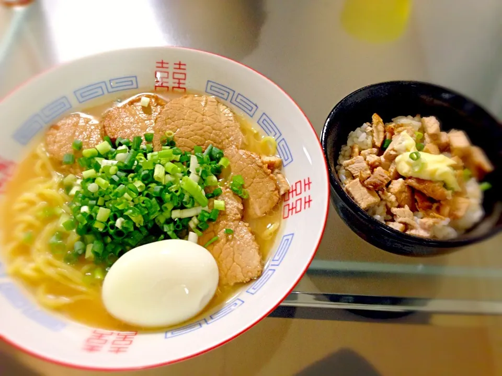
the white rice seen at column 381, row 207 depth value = 0.234 m.
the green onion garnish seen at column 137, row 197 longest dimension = 0.098 m.
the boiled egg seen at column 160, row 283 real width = 0.038 m.
